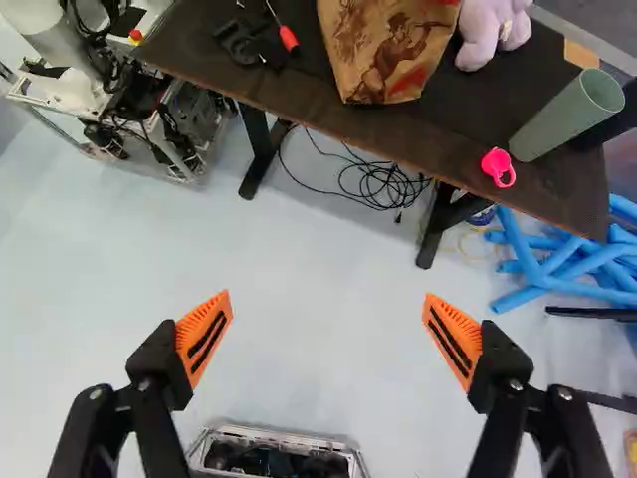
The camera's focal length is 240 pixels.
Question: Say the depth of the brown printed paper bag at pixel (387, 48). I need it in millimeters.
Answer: Maybe 401 millimeters.

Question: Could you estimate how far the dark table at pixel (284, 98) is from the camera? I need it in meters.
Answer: Around 0.508 meters.

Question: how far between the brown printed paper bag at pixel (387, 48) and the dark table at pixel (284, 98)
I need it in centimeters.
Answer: Around 22.4 centimeters.

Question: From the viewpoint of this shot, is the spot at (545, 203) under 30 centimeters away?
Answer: no

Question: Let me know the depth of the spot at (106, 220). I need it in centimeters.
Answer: Maybe 103.0 centimeters.

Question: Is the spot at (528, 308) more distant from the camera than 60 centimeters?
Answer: yes

